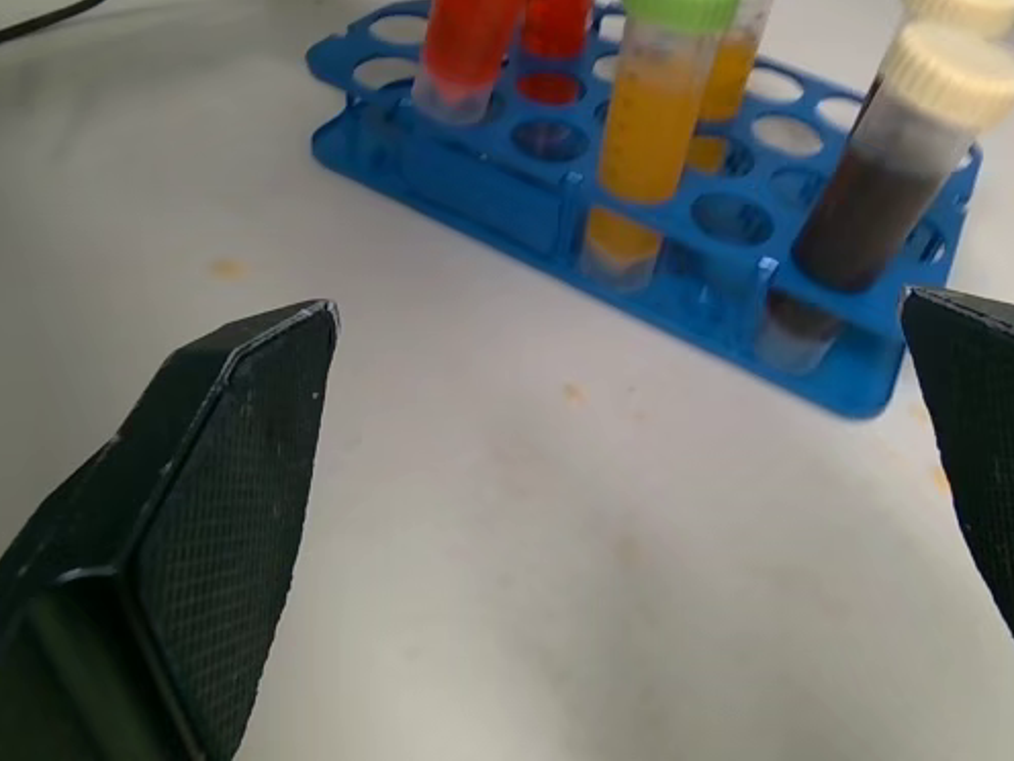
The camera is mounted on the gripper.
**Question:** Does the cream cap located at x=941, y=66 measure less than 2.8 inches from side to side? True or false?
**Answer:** true

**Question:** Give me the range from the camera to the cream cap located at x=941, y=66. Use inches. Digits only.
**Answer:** 8.0

